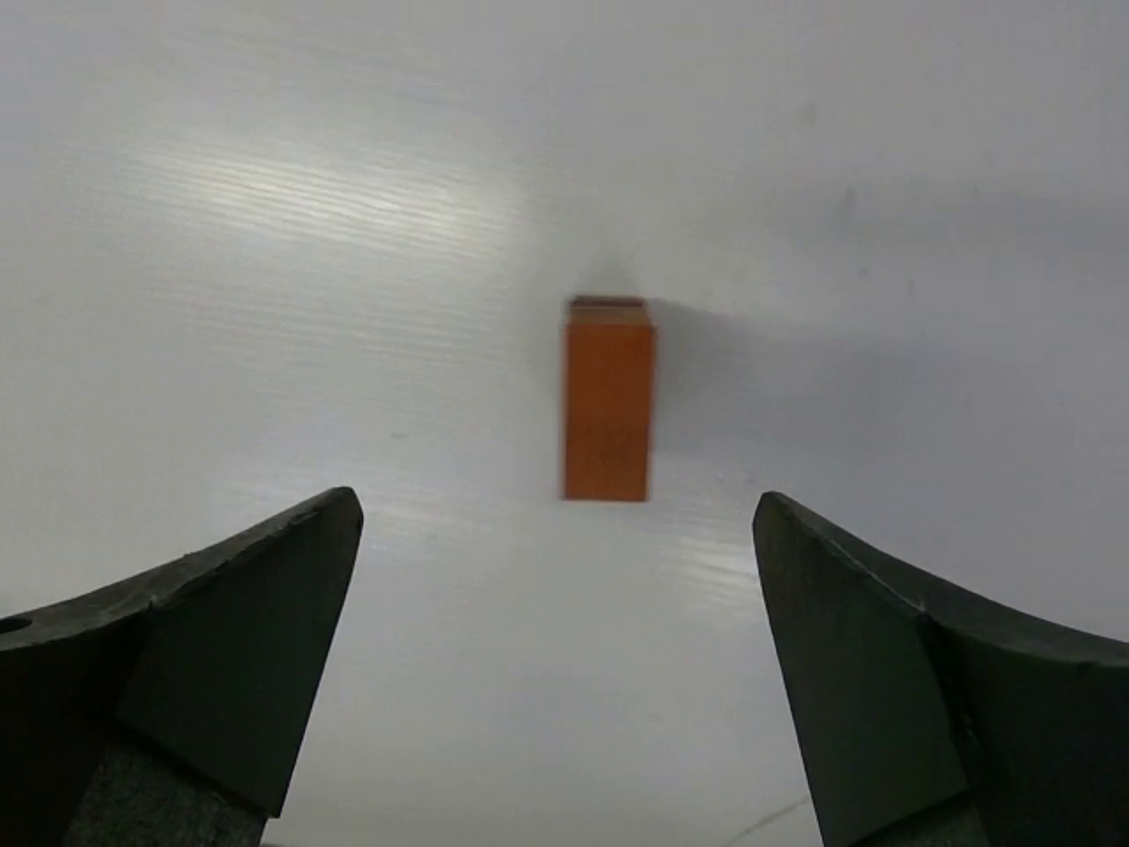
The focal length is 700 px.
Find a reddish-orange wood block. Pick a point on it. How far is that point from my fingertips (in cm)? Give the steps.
Where the fingertips would meet: pixel (553, 507), depth ≈ 14.9 cm
Reddish-orange wood block: pixel (609, 330), depth ≈ 22.1 cm
Forward = object depth - fingertip depth = 22.1 - 14.9 = 7.2 cm
Right of the fingertips ≈ 1.5 cm
Down from the fingertips ≈ -4.7 cm
Straight-line distance = √(forward² + right² + down²) = √(7.2² + 1.5² + (-4.7)²) = 8.7 cm
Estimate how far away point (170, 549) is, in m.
0.326
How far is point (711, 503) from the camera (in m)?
0.312
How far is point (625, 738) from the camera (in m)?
0.347
